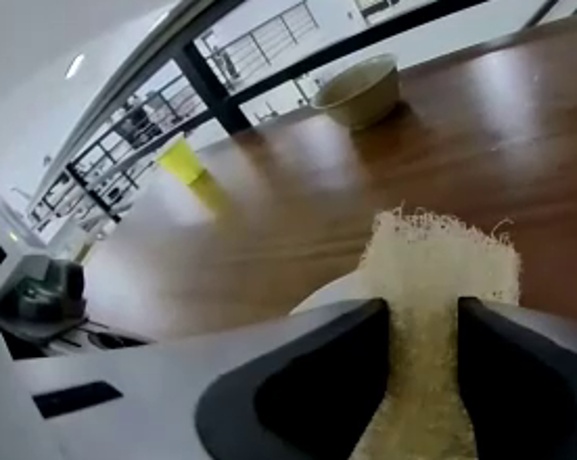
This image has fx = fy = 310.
So how much further back is pixel column 180, row 189 than pixel column 289, row 302, then, in m? Reply in plain English.
=> Pixel column 180, row 189 is farther by 0.395 m.
Depth of the pale yellow loofah scrubber near column 421, row 348 from the viewer, in m? Reply in plain English.
=> About 0.109 m from the camera.
How much further away from here is pixel column 408, row 93 than pixel column 437, row 159, in m? Reply in plain English.
=> Depth difference is 0.115 m.
Along the viewing direction, how far away is pixel column 444, row 402, in m? Reply in plain English.
=> 0.111 m, roughly.
How far is pixel column 444, row 402 located from the pale yellow loofah scrubber near column 421, row 348, in m? Reply in plain English.
=> Straight line: 0.027 m.
Identify the one closer to the camera: pixel column 375, row 84 or pixel column 444, row 203. Reply in plain English.
=> Looks like pixel column 444, row 203.
